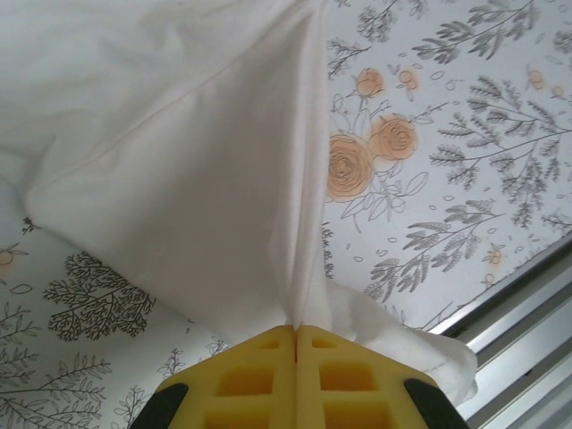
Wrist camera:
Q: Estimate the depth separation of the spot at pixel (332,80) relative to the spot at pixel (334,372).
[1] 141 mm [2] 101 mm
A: 1
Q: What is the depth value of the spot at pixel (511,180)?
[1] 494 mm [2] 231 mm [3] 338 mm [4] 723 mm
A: 2
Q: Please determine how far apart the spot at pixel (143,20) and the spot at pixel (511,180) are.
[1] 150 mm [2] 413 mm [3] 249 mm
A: 3
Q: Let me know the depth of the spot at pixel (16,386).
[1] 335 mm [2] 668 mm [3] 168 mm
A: 3
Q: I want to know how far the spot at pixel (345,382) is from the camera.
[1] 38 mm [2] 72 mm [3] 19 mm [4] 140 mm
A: 2
